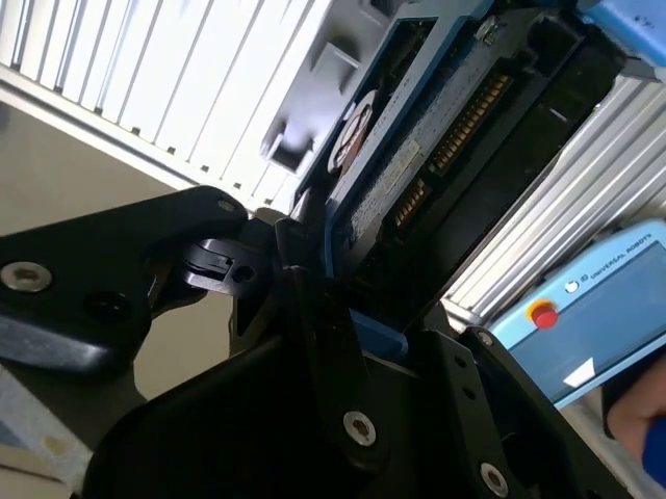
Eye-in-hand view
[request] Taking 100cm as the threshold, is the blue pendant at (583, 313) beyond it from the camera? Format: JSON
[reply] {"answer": false}
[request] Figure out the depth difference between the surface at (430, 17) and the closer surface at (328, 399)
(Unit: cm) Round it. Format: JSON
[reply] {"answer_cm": 6}
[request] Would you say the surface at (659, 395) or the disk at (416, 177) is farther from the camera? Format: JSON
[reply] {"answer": "surface at (659, 395)"}
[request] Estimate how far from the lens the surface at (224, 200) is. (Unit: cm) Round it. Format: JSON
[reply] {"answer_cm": 11}
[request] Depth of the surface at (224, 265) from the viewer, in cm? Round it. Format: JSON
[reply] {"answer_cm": 11}
